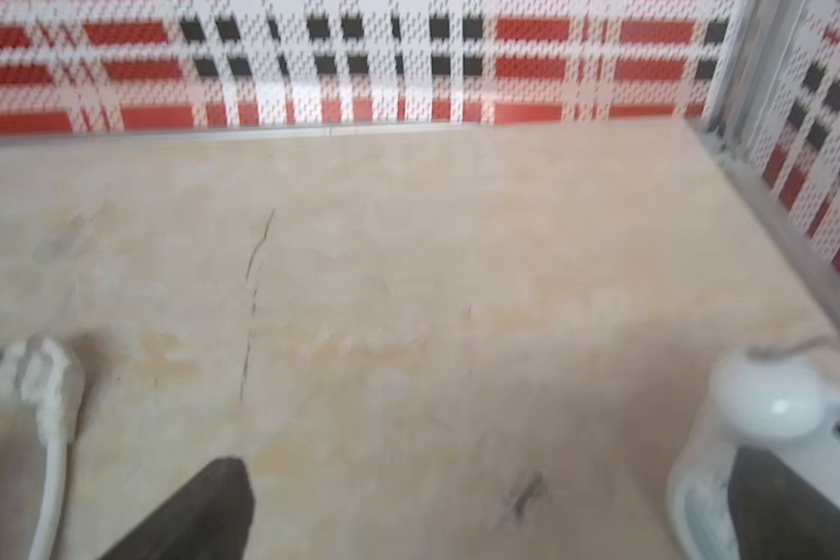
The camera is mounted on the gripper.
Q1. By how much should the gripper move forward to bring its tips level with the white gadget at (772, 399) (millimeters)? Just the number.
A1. 63

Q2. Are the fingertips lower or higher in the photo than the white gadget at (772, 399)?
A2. lower

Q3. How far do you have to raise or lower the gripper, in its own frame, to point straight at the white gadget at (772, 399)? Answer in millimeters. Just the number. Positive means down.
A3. +40

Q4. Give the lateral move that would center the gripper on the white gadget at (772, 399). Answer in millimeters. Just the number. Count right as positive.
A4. +95

